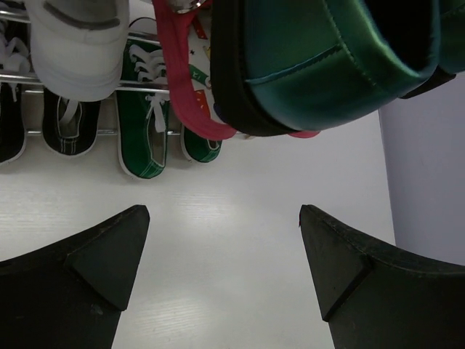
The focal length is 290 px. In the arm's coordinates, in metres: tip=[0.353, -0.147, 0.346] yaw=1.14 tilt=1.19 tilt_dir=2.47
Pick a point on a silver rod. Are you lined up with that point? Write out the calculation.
Silver rod: pixel (15, 14)
Where the gripper would land if lowered straight down: (121, 234)
Error right in the image ≈ -0.128 m
Error up in the image ≈ 0.170 m
Image right, in the arm's axes = (cos(yaw), sin(yaw)) = (cos(1.14), sin(1.14)) = (0.418, 0.909)
Image up, in the arm's axes = (-sin(yaw), cos(yaw)) = (-0.909, 0.418)
Move = error right × image right + error up × image up = -0.128 × (0.418, 0.909) + 0.170 × (-0.909, 0.418) = (-0.208, -0.045) m
Goal = tip + move = (0.353, -0.147) + (-0.208, -0.045) = (0.145, -0.192) m
Length of the move = √((-0.208)² + (-0.045)²) = 0.213 m
Lined up (within 0.02 m)? 0.213 ≥ 0.02, so no
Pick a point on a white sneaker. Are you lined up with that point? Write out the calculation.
White sneaker: pixel (78, 35)
Where the gripper would land if lowered straight down: (121, 234)
Error right in the image ≈ -0.080 m
Error up in the image ≈ 0.125 m
Image right, in the arm's axes = (cos(yaw), sin(yaw)) = (cos(1.14), sin(1.14)) = (0.418, 0.909)
Image up, in the arm's axes = (-sin(yaw), cos(yaw)) = (-0.909, 0.418)
Move = error right × image right + error up × image up = -0.080 × (0.418, 0.909) + 0.125 × (-0.909, 0.418) = (-0.147, -0.020) m
Goal = tip + move = (0.353, -0.147) + (-0.147, -0.020) = (0.206, -0.167) m
Length of the move = √((-0.147)² + (-0.020)²) = 0.148 m
Lined up (within 0.02 m)? 0.148 ≥ 0.02, so no
